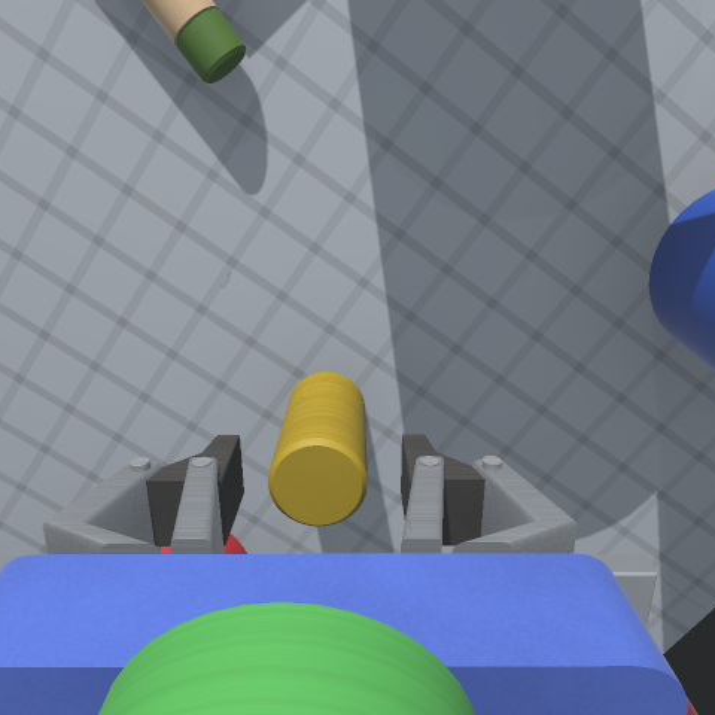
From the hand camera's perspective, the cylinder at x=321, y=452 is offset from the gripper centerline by 1.5 cm up.
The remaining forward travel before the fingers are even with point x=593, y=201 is 3.2 cm.
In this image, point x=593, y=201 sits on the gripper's right.
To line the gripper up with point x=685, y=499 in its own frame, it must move 3.1 cm down.
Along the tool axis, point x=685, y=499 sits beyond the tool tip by 3.0 cm.
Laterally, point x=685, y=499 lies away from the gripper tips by 12.4 cm to the right.
